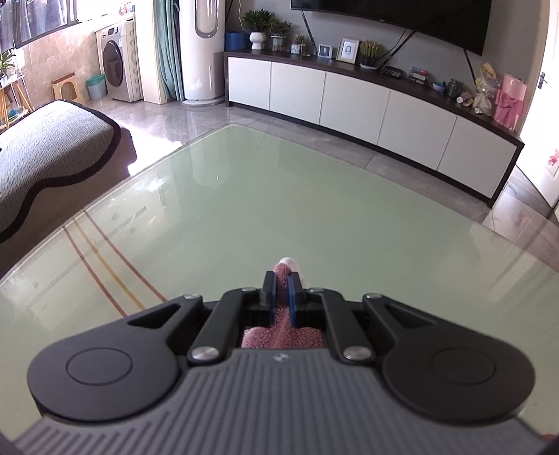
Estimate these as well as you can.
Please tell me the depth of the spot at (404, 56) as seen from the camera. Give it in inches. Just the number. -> 47.6
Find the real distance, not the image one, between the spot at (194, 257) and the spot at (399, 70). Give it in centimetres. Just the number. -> 157.1
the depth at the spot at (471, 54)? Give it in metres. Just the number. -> 0.944
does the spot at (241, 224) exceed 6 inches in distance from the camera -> yes
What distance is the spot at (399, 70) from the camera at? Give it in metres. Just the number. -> 1.254
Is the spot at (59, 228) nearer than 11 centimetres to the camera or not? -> no
